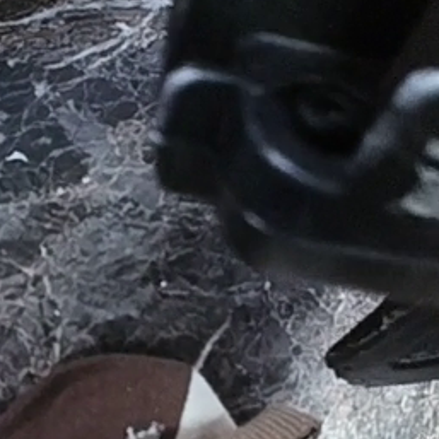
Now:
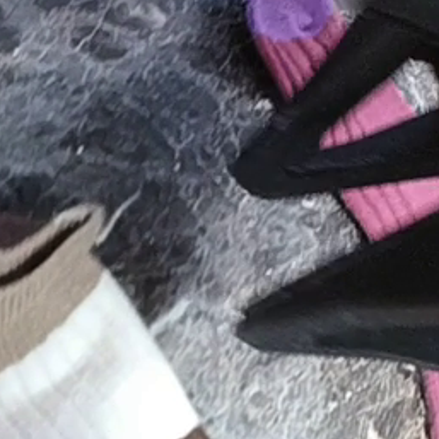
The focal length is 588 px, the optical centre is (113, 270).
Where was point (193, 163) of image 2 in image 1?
[285, 278]
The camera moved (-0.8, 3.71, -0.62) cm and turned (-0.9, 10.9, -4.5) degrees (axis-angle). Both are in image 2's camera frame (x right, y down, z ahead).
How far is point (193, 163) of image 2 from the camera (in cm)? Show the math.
Match in image 1: (285, 278)
Lens distortion: small
Without the rotation = (285, 278) rotated by (0.9, -10.9, 4.5) degrees = (168, 277)
Disparity in y = 277 − 163 = 114 px
Pixels from centre = 277 − 270 = 7 px
Depth = (focal length × move down − pixels from centre × move ahead) ÷ disparity = (588 × 3.71 − 7 × (-0.62)) ÷ 114 = (2181.48 − (-4.34)) ÷ 114 = 2185.82 ÷ 114 = 19.2 cm
